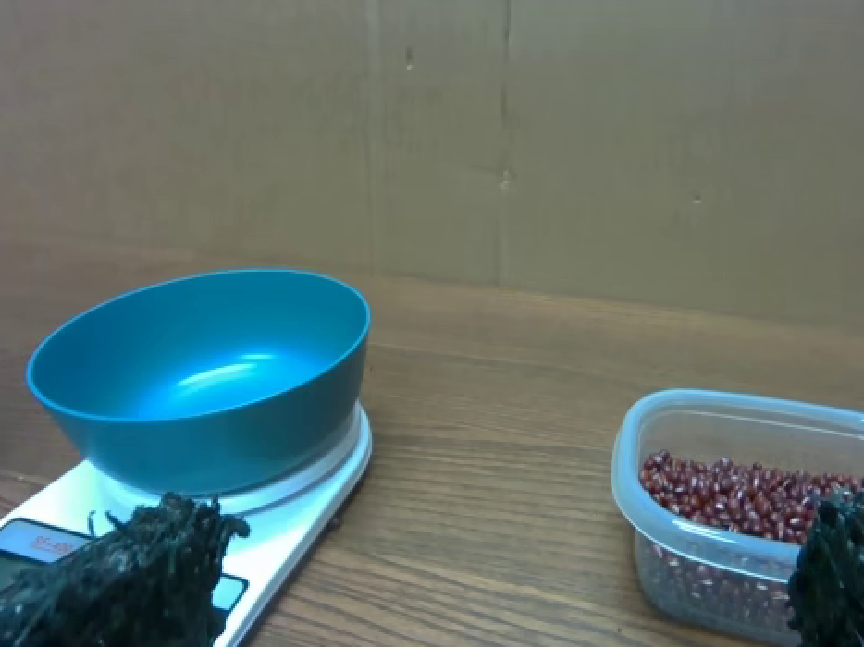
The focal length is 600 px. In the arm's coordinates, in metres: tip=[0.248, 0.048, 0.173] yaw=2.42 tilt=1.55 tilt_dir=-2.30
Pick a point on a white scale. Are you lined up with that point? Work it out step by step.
White scale: pixel (287, 509)
Spot straight below the gripper: below the image
Gap right in the image ≈ -0.115 m
Gap up in the image ≈ 0.168 m
Image right, in the arm's axes = (cos(yaw), sin(yaw)) = (cos(2.42), sin(2.42)) = (-0.751, 0.661)
Image up, in the arm's axes = (-sin(yaw), cos(yaw)) = (-0.661, -0.751)
Move = gap right · image right + gap up · image up = -0.115 · (-0.751, 0.661) + 0.168 · (-0.661, -0.751) = (-0.025, -0.202) m
Goal = tip + move = (0.248, 0.048) + (-0.025, -0.202) = (0.223, -0.154) m
Distance to move = √((-0.025)² + (-0.202)²) = 0.204 m
Lined up (within 0.02 m)? 0.204 ≥ 0.02, so no
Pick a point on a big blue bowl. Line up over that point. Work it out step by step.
Big blue bowl: pixel (197, 379)
Spot straight below the gripper: below the image
Gap right in the image ≈ -0.204 m
Gap up in the image ≈ 0.259 m
Image right, in the arm's axes = (cos(yaw), sin(yaw)) = (cos(2.42), sin(2.42)) = (-0.751, 0.661)
Image up, in the arm's axes = (-sin(yaw), cos(yaw)) = (-0.661, -0.751)
Move = gap right · image right + gap up · image up = -0.204 · (-0.751, 0.661) + 0.259 · (-0.661, -0.751) = (-0.018, -0.329) m
Goal = tip + move = (0.248, 0.048) + (-0.018, -0.329) = (0.230, -0.281) m
Distance to move = √((-0.018)² + (-0.329)²) = 0.329 m
Lined up to begin with (within 0.02 m)? 0.329 ≥ 0.02, so no
